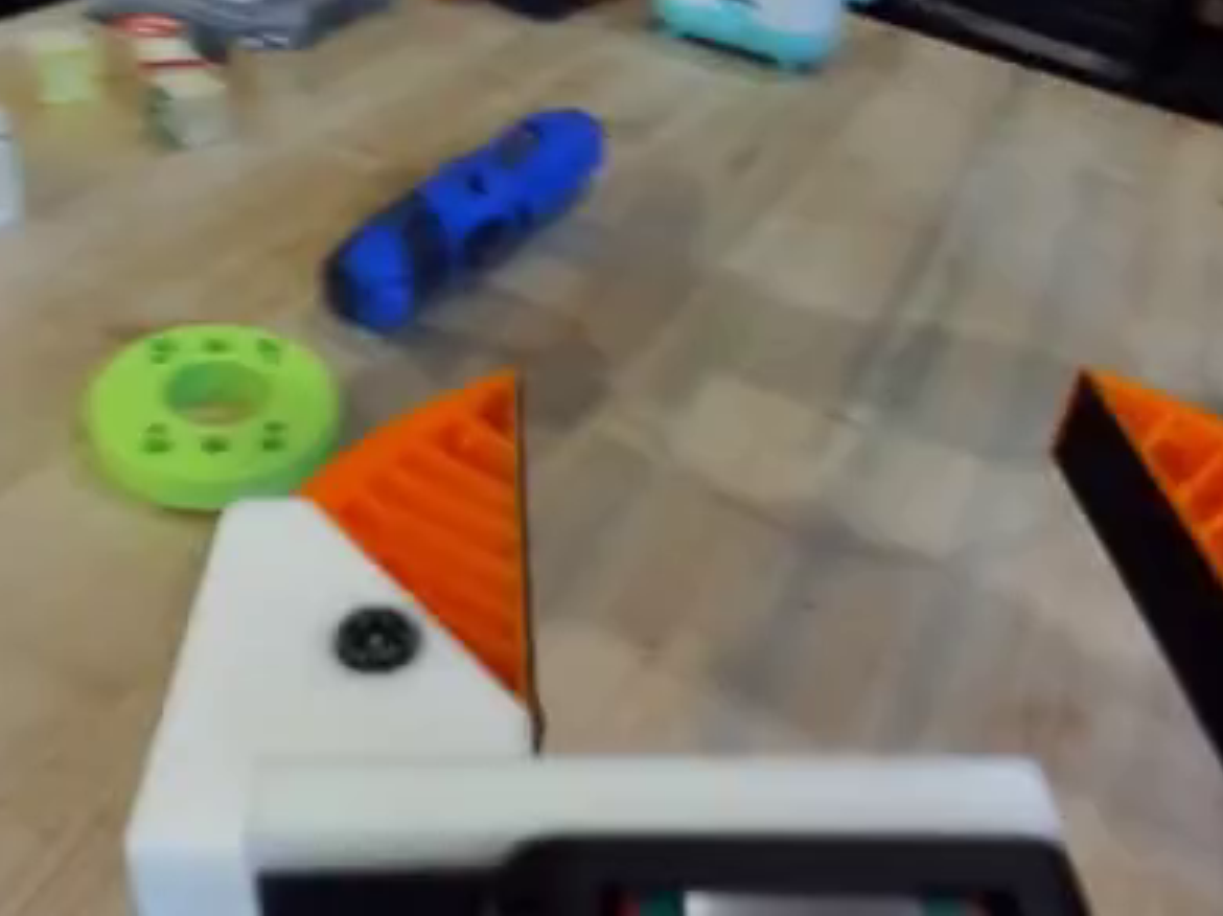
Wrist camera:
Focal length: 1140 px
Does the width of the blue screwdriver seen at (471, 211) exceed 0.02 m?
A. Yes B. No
A

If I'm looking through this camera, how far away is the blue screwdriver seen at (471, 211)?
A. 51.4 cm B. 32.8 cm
A

